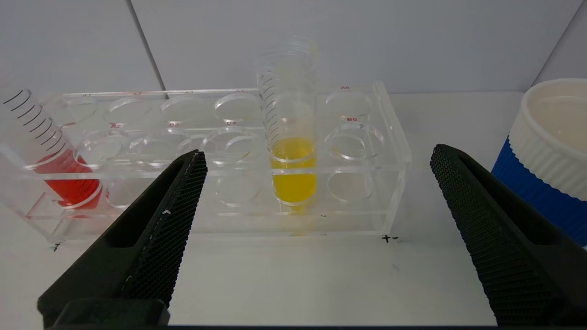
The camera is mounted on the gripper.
### In this photo, does the spot at x=78, y=155 lie less than 20 inches from the point the shot was taken from? True or false?
True

### the yellow test tube at pixel x=293, y=151 or the spot at x=480, y=83 nearer to camera
yellow test tube at pixel x=293, y=151

### From the viewpoint of this shot, is the spot at x=89, y=63 under 30 inches away? True or false?
True

### Find the distance between the spot at x=565, y=187 and the camera. Answer in inches. No need to be exact. Just the number.
5

